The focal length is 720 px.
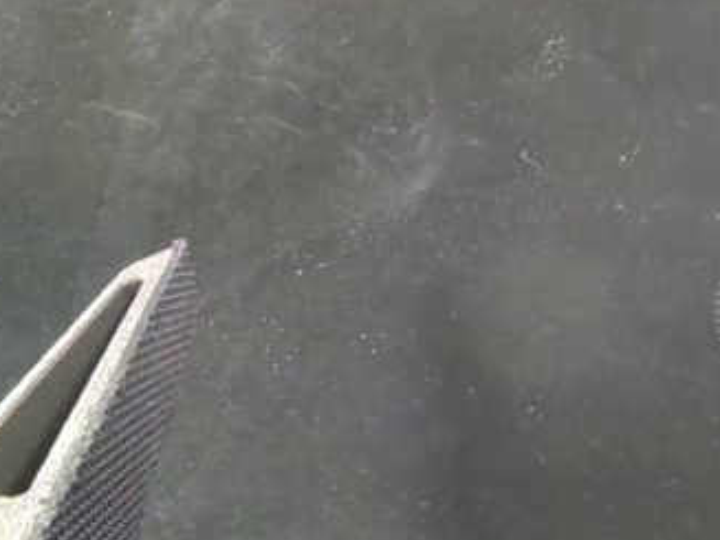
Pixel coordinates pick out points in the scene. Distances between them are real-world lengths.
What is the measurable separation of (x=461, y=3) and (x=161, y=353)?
0.239 metres

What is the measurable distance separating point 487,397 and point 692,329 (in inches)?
2.93

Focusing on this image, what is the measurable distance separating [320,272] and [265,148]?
0.184 ft

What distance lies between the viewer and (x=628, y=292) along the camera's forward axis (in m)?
0.238

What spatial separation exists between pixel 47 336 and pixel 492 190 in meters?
0.158

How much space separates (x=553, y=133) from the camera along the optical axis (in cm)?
27.2

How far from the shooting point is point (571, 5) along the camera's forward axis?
305 mm

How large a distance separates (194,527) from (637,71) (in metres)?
0.237

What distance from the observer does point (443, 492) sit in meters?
0.206

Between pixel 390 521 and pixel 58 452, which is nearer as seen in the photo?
pixel 58 452

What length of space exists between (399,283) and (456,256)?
0.073ft

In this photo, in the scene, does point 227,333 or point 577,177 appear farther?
point 577,177

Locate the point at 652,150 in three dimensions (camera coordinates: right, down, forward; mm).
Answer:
(111, -45, 267)

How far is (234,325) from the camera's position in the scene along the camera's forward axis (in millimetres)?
234

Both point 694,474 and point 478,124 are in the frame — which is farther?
point 478,124

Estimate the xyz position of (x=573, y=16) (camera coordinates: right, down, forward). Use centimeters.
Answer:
(9.1, -10.6, 30.2)

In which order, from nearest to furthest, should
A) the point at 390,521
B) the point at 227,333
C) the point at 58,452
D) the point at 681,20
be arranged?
the point at 58,452
the point at 390,521
the point at 227,333
the point at 681,20

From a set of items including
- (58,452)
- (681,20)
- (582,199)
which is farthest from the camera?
(681,20)

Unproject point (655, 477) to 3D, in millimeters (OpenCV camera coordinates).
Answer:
(89, 62, 207)

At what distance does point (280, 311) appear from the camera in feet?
0.775

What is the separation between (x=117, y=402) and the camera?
99 millimetres

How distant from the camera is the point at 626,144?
0.269 meters

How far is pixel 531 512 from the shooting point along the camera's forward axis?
0.203 meters
